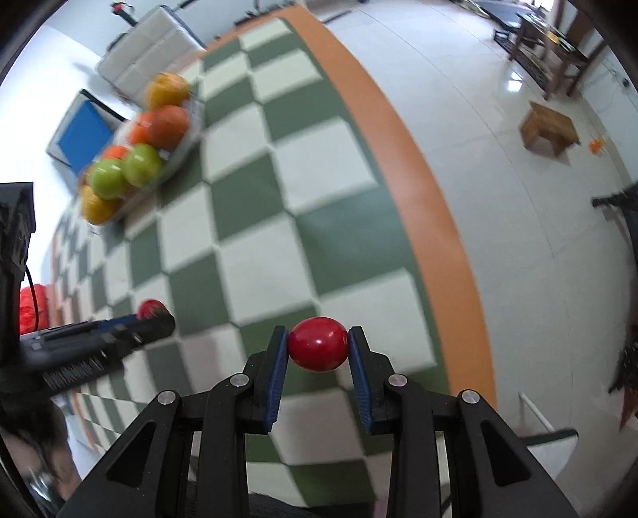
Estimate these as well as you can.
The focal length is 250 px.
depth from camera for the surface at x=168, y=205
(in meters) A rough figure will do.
0.25 m.
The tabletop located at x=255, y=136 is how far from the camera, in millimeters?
The tabletop located at x=255, y=136 sits about 228 mm away.
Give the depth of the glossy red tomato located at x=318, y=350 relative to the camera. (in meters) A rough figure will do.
Around 0.11 m.
